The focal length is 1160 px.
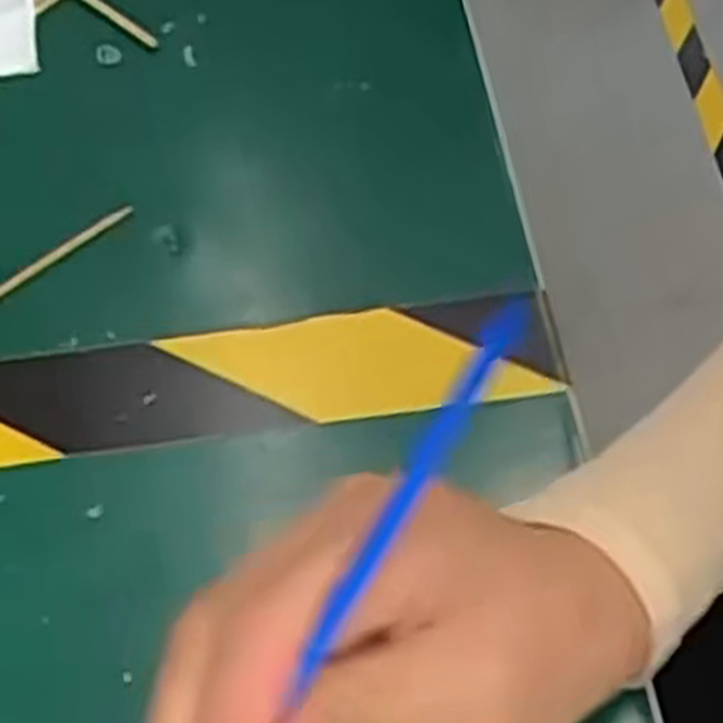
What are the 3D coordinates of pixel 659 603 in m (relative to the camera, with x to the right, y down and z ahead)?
(0.069, 0.056, 0.267)

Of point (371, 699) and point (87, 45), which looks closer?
point (371, 699)

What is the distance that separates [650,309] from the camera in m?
1.38

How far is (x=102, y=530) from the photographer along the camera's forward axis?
338 mm

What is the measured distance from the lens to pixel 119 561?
333mm

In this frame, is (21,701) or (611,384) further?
(611,384)

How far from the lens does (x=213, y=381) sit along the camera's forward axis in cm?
36.5

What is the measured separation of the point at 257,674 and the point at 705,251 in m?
1.29

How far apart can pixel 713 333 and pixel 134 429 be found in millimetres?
1161

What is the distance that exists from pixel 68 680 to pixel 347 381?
0.14 metres

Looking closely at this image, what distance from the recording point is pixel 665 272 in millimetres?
1392

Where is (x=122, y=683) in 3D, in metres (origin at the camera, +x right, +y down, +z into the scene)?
(-0.066, 0.089, 0.314)

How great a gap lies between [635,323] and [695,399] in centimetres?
107.6

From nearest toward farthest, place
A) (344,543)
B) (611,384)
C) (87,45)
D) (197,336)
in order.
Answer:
(344,543)
(197,336)
(87,45)
(611,384)

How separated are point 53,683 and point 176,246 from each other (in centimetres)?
15.4

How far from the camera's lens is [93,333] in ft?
1.23

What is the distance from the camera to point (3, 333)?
370 mm

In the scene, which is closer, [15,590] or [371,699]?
[371,699]

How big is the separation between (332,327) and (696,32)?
1.43 metres

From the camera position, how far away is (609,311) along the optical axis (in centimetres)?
137.2

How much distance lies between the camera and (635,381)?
4.500ft

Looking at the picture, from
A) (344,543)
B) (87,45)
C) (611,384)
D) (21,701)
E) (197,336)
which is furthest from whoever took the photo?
(611,384)

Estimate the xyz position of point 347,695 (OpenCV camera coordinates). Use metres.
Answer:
(-0.003, 0.063, 0.217)
